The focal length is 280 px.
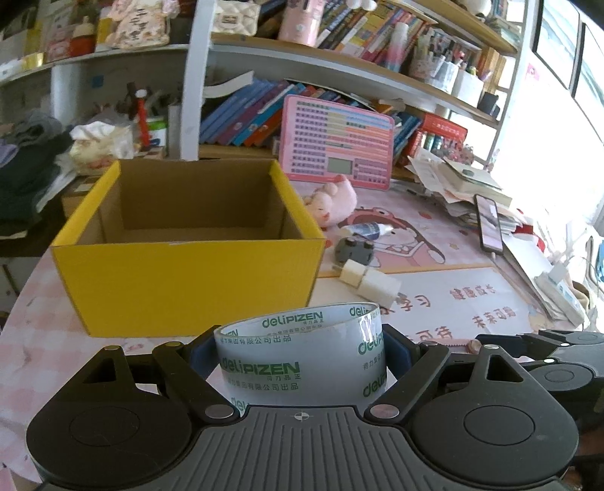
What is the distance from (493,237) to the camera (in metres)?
0.583

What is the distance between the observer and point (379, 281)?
0.361 meters

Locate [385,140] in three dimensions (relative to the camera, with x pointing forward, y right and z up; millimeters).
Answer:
(715, 232, 337)

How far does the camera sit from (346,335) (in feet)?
0.325

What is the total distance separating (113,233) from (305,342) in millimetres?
355

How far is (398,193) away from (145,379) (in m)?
0.797

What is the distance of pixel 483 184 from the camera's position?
0.645 meters

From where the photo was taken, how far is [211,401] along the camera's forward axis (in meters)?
0.063

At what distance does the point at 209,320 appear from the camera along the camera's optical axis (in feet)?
0.860

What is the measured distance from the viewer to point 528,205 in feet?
3.653

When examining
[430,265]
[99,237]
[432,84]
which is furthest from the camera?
[432,84]

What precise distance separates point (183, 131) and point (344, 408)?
0.658m

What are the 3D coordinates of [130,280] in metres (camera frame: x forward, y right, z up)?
(0.205, -0.146, -0.016)

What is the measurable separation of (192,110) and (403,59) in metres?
0.600

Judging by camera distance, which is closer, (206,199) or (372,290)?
(372,290)

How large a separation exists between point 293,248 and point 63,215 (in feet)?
1.463

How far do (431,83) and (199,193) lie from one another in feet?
2.194

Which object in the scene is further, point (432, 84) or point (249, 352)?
point (432, 84)

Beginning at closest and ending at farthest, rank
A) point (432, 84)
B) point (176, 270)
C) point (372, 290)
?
point (176, 270) → point (372, 290) → point (432, 84)

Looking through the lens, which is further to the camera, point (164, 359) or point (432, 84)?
point (432, 84)

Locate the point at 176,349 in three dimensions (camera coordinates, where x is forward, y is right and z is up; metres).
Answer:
(0.096, -0.049, -0.034)

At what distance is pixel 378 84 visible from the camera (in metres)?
0.808

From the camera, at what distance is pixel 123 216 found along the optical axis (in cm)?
36.7
